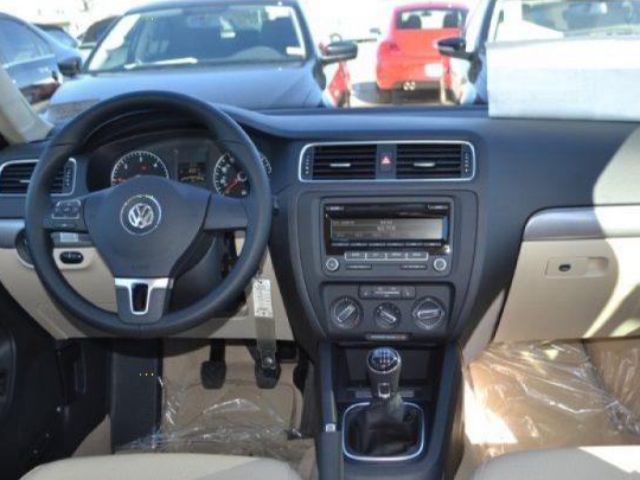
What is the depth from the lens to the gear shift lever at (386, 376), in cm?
203.9
